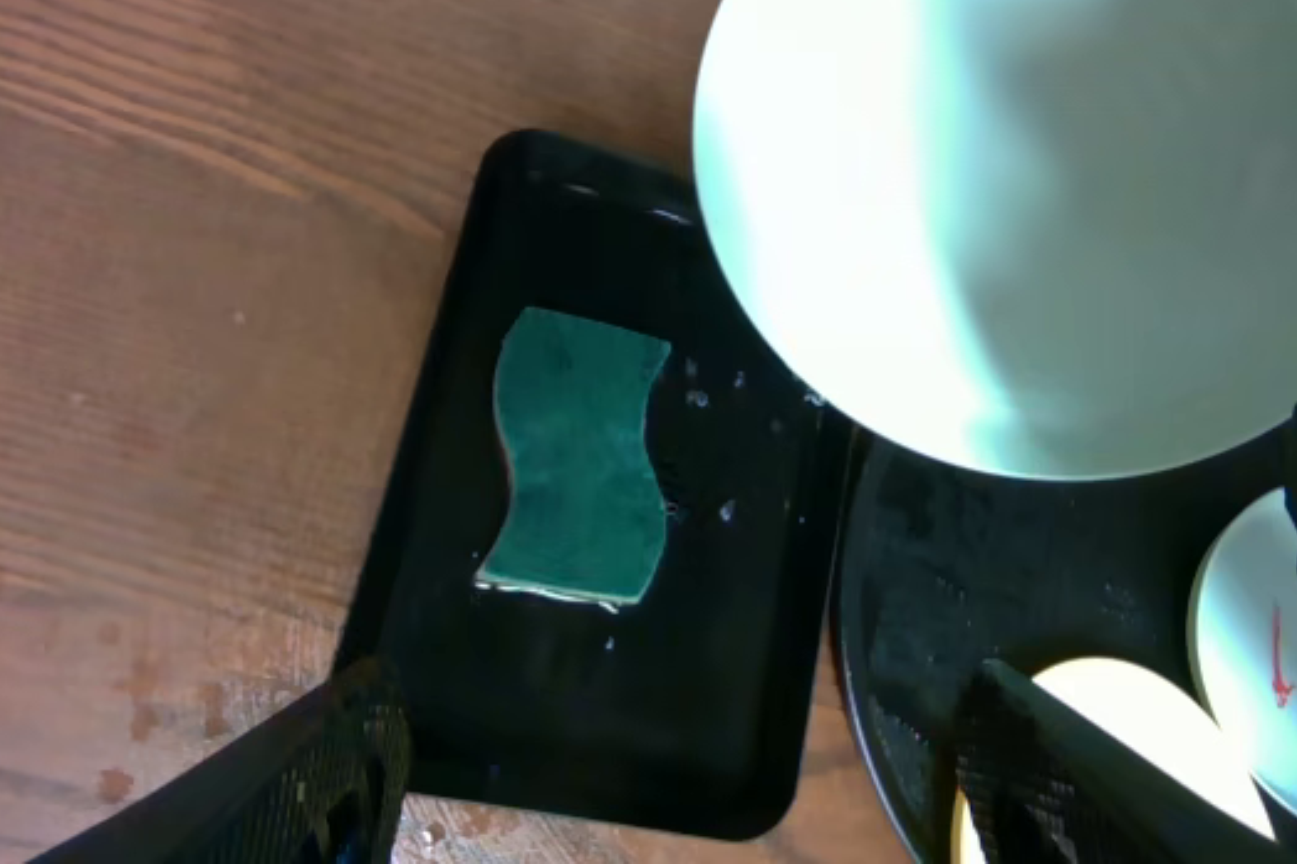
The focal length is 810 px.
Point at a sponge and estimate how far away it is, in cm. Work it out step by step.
Pixel: (585, 456)
Edge pixels: (567, 599), (592, 320)
Size in the image = sqrt((592 - 567)**2 + (599 - 320)**2) = 280 px
Physical size ~ 11.9 cm
Distance from the camera = focal length * physical size / size in the image = 810 * 11.9 / 280 = 34.4 cm
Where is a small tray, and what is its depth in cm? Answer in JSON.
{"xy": [446, 642], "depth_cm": 33.5}
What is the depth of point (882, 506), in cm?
39.9
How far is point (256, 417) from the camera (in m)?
0.334
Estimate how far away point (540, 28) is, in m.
0.406
